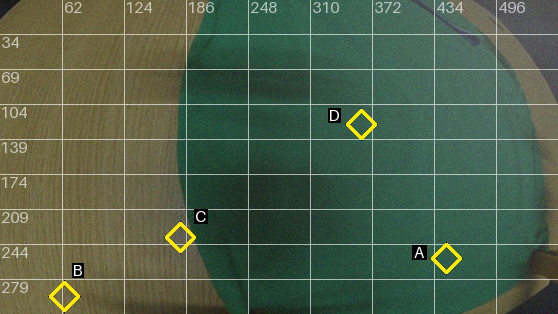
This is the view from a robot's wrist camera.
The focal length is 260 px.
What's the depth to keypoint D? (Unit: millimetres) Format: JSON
{"estimate_mm": 157}
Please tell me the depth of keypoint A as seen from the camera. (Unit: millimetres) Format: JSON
{"estimate_mm": 147}
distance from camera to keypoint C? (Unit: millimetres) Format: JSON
{"estimate_mm": 127}
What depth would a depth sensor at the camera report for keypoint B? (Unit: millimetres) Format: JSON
{"estimate_mm": 99}
